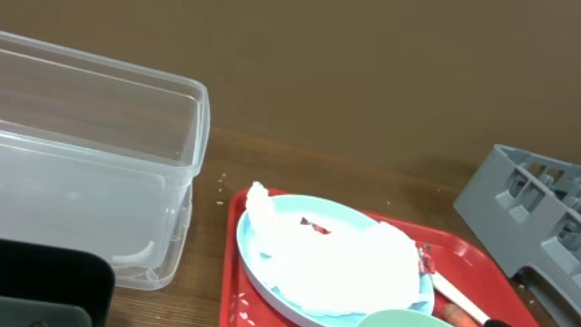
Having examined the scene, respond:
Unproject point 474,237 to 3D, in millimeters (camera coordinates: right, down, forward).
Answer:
(234, 95, 564)

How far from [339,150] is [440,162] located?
0.159 metres

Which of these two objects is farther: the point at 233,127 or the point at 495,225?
the point at 233,127

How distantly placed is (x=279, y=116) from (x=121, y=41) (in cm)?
22.5

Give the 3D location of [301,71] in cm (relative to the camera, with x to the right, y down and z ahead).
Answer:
(1.4, -12.1, 58.9)

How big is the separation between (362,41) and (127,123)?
12.40 inches

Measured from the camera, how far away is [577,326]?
1.403 ft

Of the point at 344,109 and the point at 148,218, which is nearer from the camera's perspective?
the point at 148,218

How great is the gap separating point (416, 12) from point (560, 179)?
32.0 centimetres

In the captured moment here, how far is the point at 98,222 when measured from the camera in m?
0.301

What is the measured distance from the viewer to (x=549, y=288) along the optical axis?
18.13 inches

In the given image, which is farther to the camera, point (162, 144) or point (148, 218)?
point (162, 144)

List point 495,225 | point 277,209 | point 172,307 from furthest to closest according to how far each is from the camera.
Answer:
point 495,225, point 277,209, point 172,307

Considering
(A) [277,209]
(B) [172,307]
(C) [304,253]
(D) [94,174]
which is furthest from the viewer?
(A) [277,209]

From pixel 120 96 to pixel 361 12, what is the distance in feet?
1.023

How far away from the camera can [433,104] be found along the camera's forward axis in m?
0.630

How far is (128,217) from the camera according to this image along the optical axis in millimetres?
301

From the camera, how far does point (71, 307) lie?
276 millimetres

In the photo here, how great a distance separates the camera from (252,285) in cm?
34.9

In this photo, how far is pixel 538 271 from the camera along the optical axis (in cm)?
47.1

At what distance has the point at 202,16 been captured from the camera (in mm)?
540

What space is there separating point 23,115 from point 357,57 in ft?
1.310

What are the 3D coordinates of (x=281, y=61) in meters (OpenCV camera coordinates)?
(-0.012, -0.133, 0.579)
